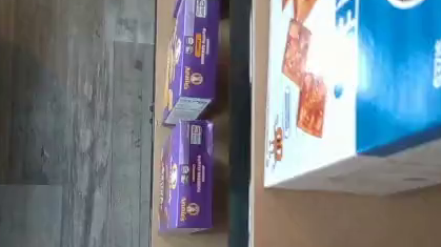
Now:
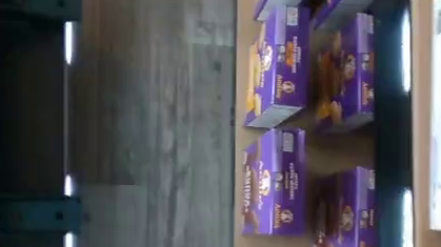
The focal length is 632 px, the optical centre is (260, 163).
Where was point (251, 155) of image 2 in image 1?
[165, 151]
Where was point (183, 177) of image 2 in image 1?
[101, 176]
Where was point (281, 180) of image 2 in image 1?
[188, 172]
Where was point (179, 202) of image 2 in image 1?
[96, 202]
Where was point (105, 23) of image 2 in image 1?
[21, 19]
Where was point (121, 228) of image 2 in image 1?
[34, 229]
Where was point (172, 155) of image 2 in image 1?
[90, 153]
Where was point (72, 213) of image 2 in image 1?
out of view
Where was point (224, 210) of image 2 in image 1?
[144, 210]
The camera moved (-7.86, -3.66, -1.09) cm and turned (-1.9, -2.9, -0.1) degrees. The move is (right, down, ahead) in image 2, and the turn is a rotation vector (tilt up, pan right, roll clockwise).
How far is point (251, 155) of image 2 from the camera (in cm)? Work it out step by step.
In image 1: (165, 151)
Lens distortion: small
With the camera's turn undone = (165, 151) rotated by (1.9, 2.9, 0.1) degrees = (197, 130)
Parallax in x = 197 - 251 = -54 px
Pixels from centre = 197 - 260 = -63 px
Depth = (focal length × move right - pixels from centre × move ahead) / parallax = (632 × (-7.86) - (-63) × (-1.09)) / (-54) = (-4967.52 - 68.67) / (-54) = -5036.19 / (-54) = 93.3 cm
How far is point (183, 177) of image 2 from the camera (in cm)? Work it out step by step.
In image 1: (101, 176)
Lens distortion: small
With the camera's turn undone = (101, 176) rotated by (1.9, 2.9, 0.1) degrees = (135, 155)
Parallax in x = 135 - 183 = -48 px
Pixels from centre = 135 - 260 = -125 px
Depth = (focal length × move right - pixels from centre × move ahead) / parallax = (632 × (-7.86) - (-125) × (-1.09)) / (-48) = (-4967.52 - 136.25) / (-48) = -5103.77 / (-48) = 106.3 cm
